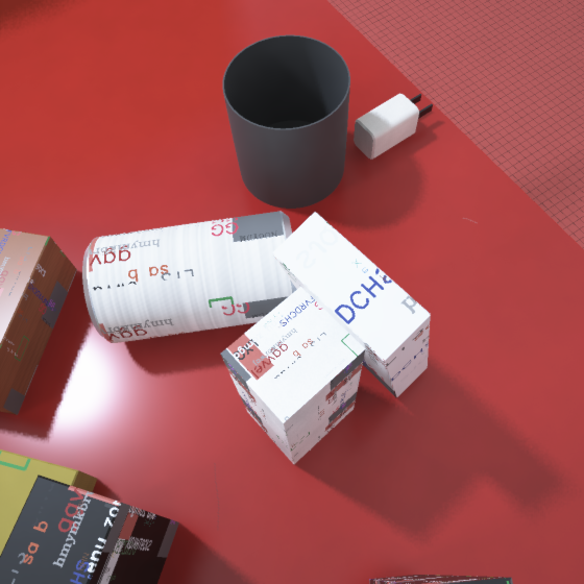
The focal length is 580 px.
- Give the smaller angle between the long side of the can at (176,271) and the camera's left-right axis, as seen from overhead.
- ~8°
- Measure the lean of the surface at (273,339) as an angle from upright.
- ~90°
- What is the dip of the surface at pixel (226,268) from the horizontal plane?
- ~25°
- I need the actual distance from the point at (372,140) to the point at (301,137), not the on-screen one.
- ~8.2 cm
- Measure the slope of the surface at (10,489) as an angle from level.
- ~0°
